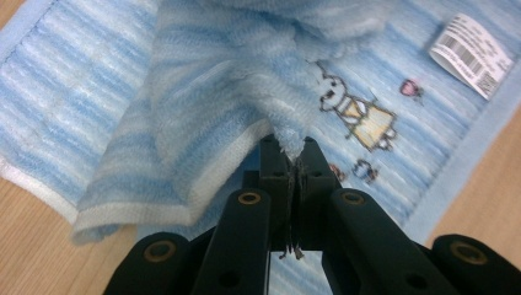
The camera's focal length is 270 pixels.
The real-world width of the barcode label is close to 4 centimetres.
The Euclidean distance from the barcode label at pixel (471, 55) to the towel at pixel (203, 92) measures 14 centimetres.
